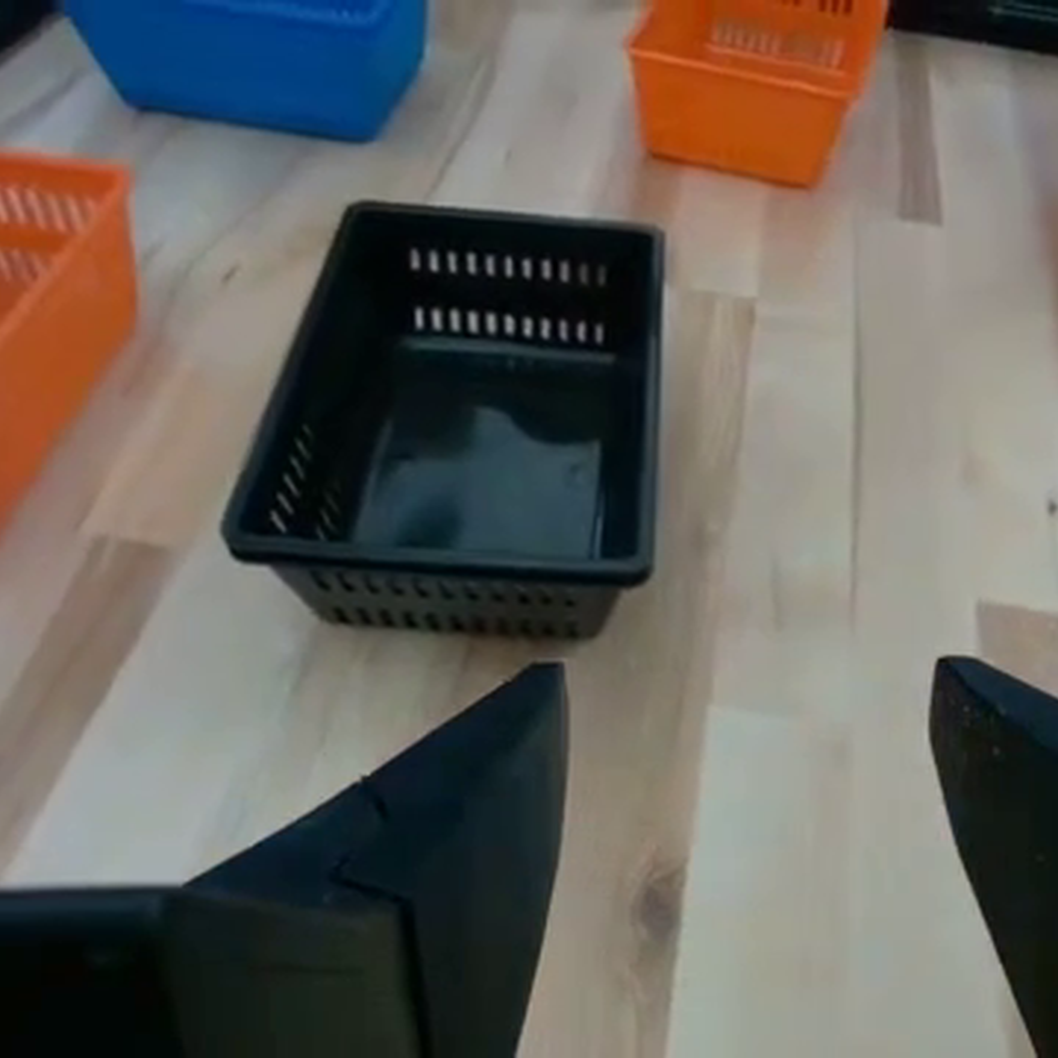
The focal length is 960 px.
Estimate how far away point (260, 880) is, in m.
0.059
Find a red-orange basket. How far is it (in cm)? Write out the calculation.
Location: (700, 74)
Endpoints: (636, 92), (859, 92)
Size in pixels = 859 - 636 = 223 px
Physical size ~ 10.4 cm
Depth = focal length * physical size / size in pixels = 960 * 10.4 / 223 = 44.8 cm
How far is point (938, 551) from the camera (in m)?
0.340
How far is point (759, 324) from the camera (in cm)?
40.8
